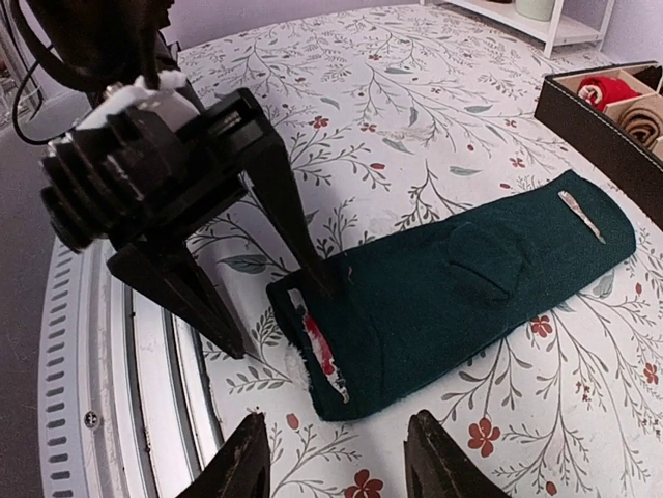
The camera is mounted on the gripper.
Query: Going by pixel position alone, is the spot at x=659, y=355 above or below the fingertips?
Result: Above.
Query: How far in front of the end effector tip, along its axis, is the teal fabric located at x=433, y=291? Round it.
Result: 0.10 m.
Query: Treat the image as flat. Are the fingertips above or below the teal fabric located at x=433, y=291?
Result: Below.
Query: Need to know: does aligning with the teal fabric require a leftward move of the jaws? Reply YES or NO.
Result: NO.
